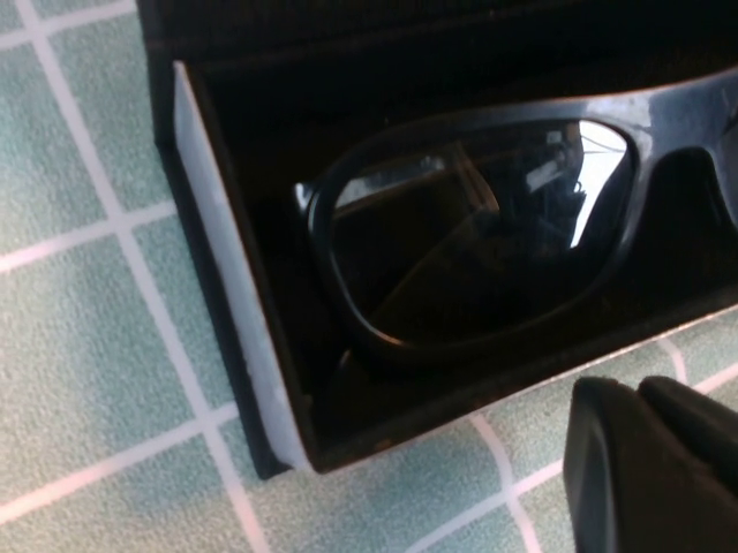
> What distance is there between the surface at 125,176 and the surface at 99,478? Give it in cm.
5.5 cm
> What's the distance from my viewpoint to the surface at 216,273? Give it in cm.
12.7 cm
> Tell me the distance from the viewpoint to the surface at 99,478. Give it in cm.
12.1 cm
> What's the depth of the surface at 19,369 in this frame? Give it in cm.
12.2 cm
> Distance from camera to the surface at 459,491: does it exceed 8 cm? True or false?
True
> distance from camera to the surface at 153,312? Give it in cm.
12.9 cm
